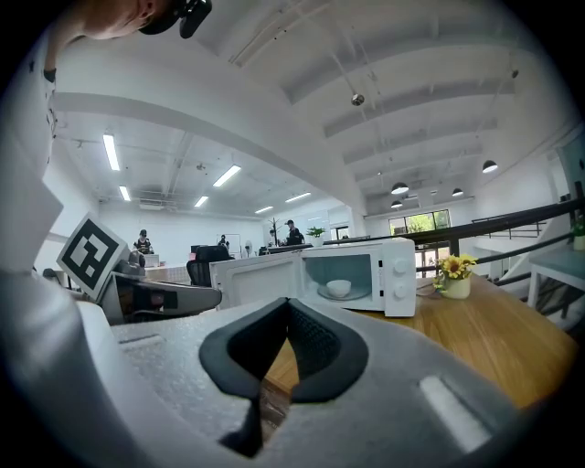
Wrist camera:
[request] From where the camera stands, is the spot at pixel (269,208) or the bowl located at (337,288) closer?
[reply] The bowl located at (337,288)
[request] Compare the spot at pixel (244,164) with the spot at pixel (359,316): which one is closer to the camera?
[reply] The spot at pixel (359,316)
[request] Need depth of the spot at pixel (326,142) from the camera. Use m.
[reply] 3.20 metres
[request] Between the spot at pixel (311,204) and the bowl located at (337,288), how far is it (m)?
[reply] 5.72 metres
